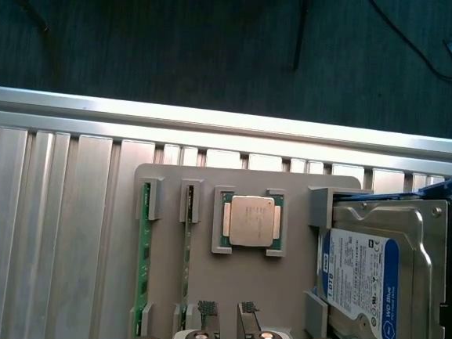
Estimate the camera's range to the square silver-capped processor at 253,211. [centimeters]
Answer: 26.6
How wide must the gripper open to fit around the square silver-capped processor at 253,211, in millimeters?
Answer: 36
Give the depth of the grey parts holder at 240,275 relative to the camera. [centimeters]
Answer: 27.7
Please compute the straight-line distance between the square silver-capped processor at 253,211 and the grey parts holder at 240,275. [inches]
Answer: 2.4
